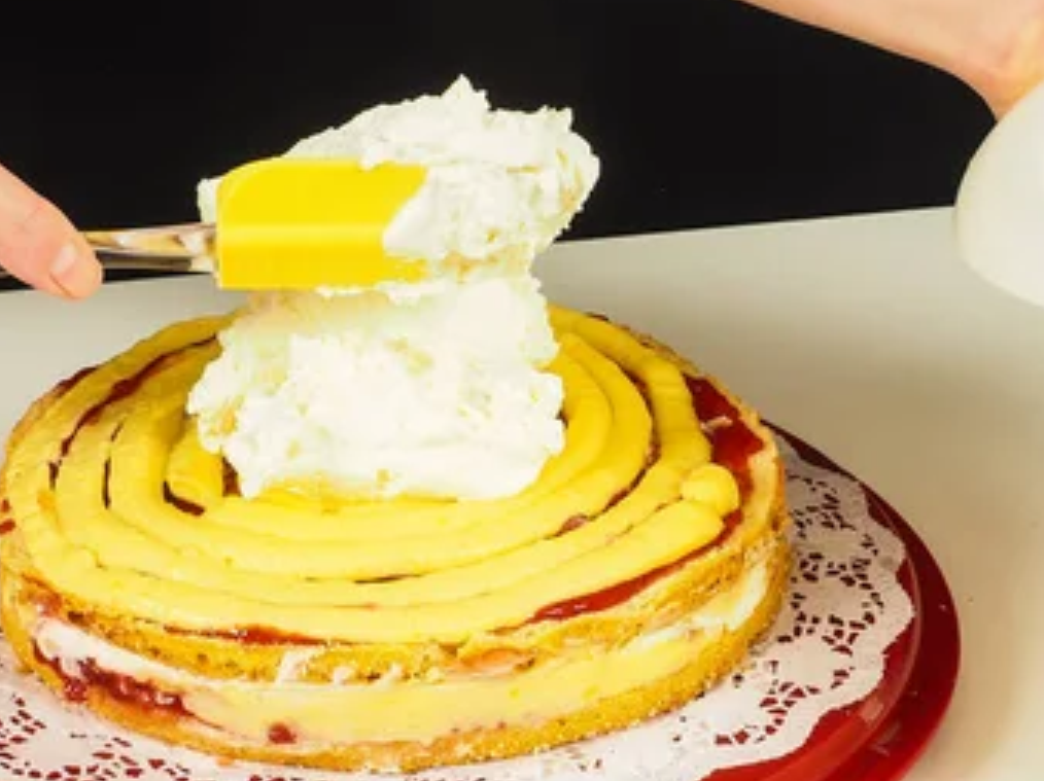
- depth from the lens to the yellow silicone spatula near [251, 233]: 106.2 cm.
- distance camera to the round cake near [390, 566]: 104.9 cm.
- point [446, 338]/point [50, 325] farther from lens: Point [50, 325].
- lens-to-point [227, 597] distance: 103.7 cm.
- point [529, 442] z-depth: 109.1 cm.
